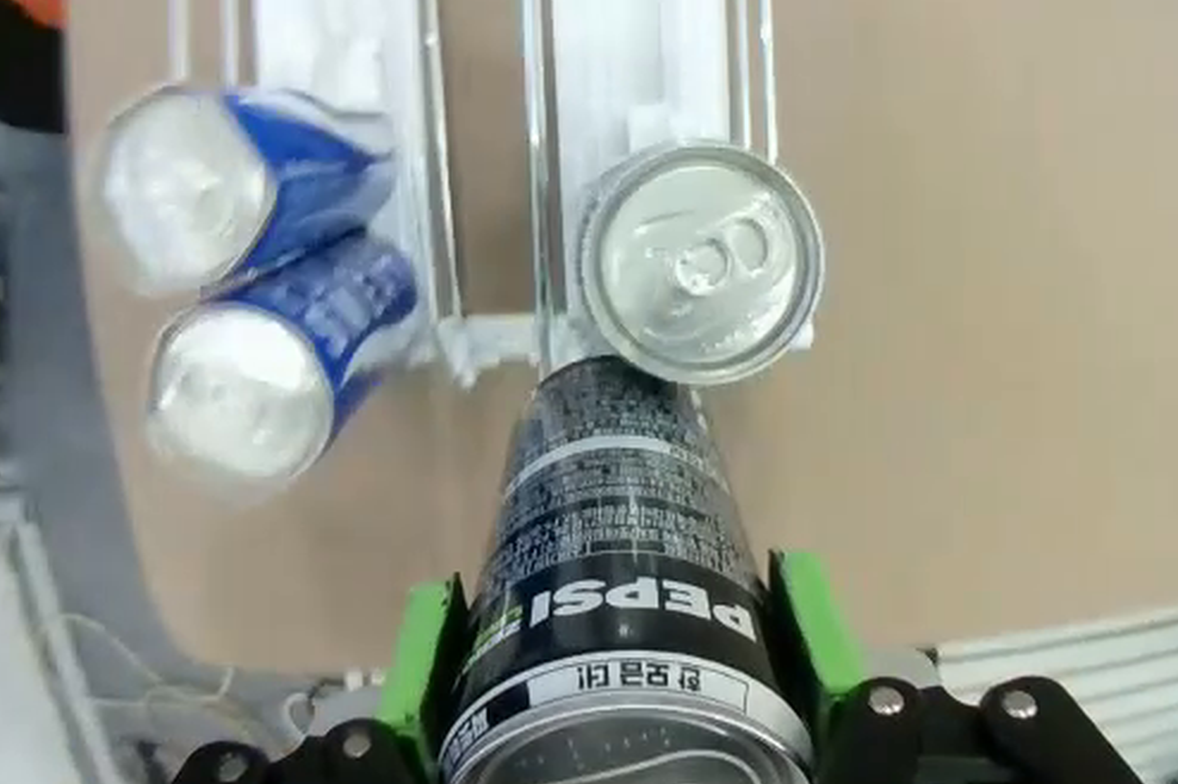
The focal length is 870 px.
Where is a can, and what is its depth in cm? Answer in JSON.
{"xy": [702, 253], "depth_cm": 22.7}
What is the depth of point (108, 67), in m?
0.321
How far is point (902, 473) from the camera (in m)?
0.361
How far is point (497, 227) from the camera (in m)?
0.332
